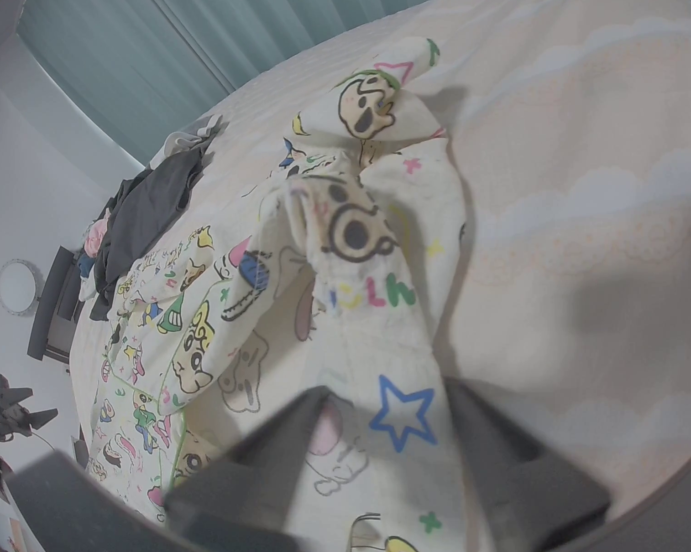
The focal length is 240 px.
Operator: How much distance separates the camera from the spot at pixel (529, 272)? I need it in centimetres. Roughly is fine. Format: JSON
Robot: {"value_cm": 6}
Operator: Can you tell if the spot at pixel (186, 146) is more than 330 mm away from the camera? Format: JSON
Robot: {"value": true}
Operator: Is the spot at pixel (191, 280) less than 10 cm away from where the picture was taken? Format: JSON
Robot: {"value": false}
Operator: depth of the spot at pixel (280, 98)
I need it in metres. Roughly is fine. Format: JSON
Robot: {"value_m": 0.40}
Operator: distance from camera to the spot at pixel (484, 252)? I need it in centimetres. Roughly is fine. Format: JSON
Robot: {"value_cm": 7}
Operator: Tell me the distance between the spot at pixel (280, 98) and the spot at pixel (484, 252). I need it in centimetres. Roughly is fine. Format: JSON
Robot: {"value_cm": 51}
